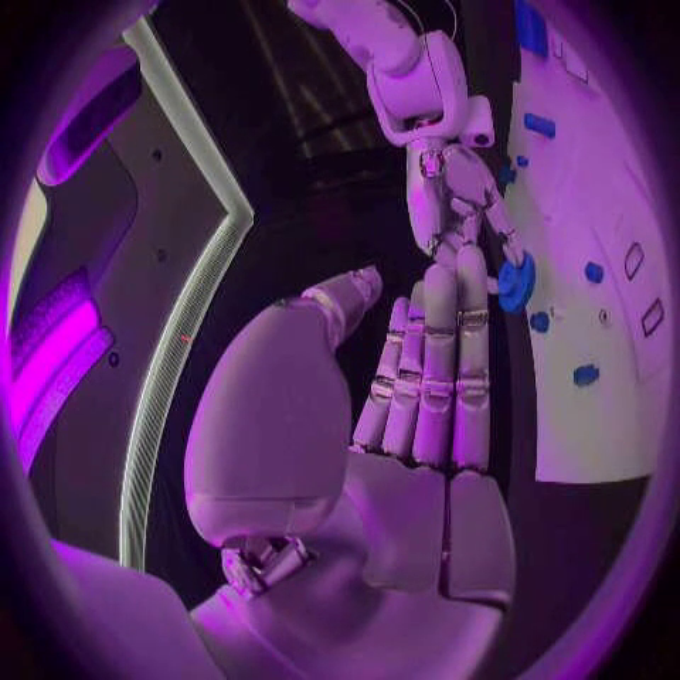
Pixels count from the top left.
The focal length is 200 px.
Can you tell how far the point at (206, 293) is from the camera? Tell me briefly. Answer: 1.31 meters, roughly.
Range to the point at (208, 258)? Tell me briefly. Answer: Depth: 1.36 meters.
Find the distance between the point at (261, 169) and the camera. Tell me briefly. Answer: I'd say 1.57 meters.
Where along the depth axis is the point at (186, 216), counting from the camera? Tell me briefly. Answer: Roughly 1.20 meters from the viewpoint.
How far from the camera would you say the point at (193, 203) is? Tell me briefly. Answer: I'd say 1.24 meters.
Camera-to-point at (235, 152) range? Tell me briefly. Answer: Around 1.36 meters.
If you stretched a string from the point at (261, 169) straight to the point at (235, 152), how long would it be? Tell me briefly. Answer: 0.31 meters
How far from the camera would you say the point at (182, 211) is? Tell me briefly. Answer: The depth is 1.16 meters.
